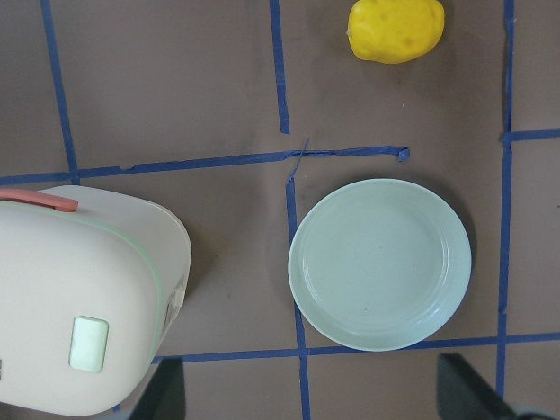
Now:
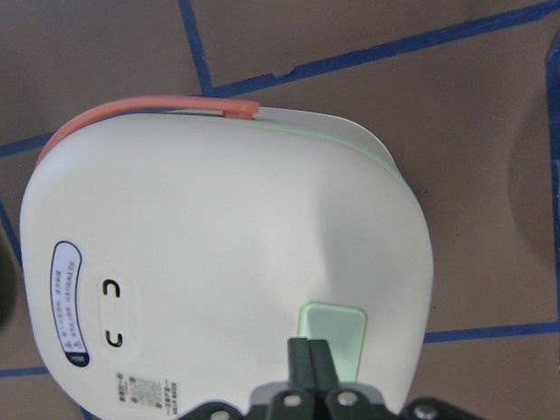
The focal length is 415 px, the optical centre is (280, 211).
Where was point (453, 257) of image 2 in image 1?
[232, 300]
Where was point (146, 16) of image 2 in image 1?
[34, 116]
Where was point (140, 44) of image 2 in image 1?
[28, 133]
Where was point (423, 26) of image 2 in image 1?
[215, 153]
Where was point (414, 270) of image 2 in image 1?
[138, 303]
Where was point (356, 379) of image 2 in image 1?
[103, 360]
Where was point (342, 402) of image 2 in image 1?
on the gripper
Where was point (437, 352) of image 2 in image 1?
[222, 367]
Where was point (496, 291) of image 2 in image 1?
[259, 326]
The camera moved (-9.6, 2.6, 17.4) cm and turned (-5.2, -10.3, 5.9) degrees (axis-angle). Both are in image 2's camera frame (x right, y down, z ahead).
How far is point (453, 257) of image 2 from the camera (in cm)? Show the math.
Match in image 1: (232, 300)
Lens distortion: small
With the camera's turn undone = (232, 300) rotated by (5.2, 10.3, -5.9) degrees = (314, 262)
Disparity in x = 314 - 453 = -139 px
Pixels from centre = 314 - 280 = 34 px
Depth = (focal length · move right - pixels from centre · move ahead) / disparity = (415 · (-9.6) - 34 · 17.4) / (-139) = (-3984 - 591.6) / (-139) = -4575.6 / (-139) = 32.9 cm
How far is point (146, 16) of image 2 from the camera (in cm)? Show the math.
Match in image 1: (34, 116)
Lens distortion: small
With the camera's turn undone = (34, 116) rotated by (5.2, 10.3, -5.9) degrees = (113, 106)
Disparity in y = 106 - 16 = 90 px
Pixels from centre = 106 - 211 = -105 px
Depth = (focal length · move down - pixels from centre · move ahead) / disparity = (415 · 2.6 - (-105) · 17.4) / 90 = (1079 - (-1827)) / 90 = 2906 / 90 = 32.3 cm
